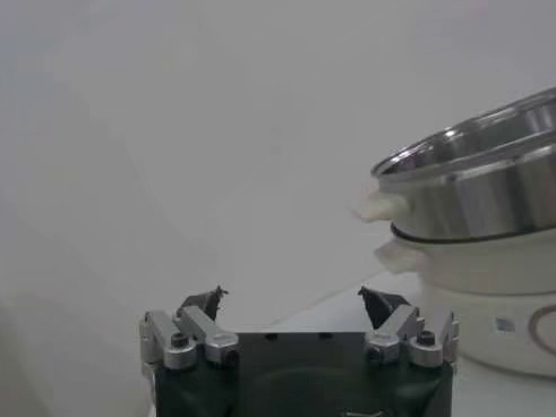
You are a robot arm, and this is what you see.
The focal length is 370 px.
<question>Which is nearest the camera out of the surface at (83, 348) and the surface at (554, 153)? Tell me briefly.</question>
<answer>Closer: the surface at (554, 153)</answer>
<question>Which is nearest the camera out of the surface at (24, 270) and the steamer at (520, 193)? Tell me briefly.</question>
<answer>Closer: the steamer at (520, 193)</answer>
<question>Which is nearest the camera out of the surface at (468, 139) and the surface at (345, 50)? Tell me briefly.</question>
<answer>Closer: the surface at (468, 139)</answer>
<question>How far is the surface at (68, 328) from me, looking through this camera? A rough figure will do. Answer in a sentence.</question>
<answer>The surface at (68, 328) sits about 0.64 metres away.</answer>
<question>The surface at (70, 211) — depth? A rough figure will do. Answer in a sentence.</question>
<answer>I'd say 0.62 metres.</answer>
